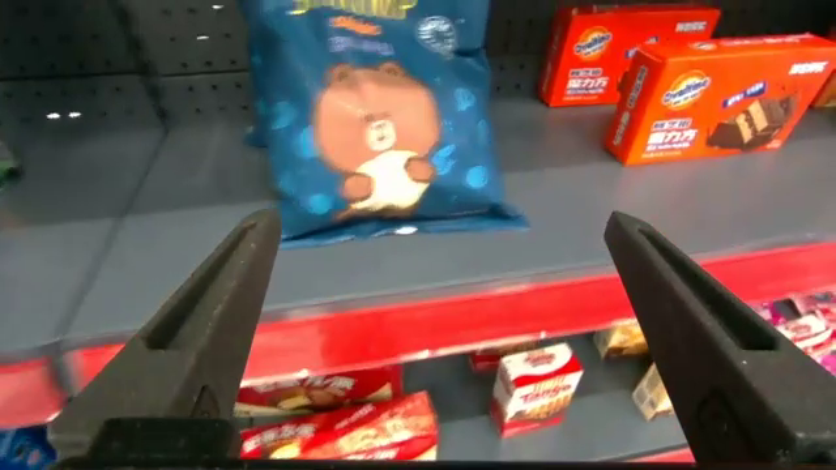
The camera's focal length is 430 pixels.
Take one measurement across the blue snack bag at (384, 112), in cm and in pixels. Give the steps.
Actual size ≈ 16.3 cm
Opposite edges: (260, 124), (486, 104)
Apparent size = √((486 − 260)² + (124 − 104)²) = 227 px
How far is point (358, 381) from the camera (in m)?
0.615
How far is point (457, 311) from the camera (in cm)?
28.6
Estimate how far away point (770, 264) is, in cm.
33.7
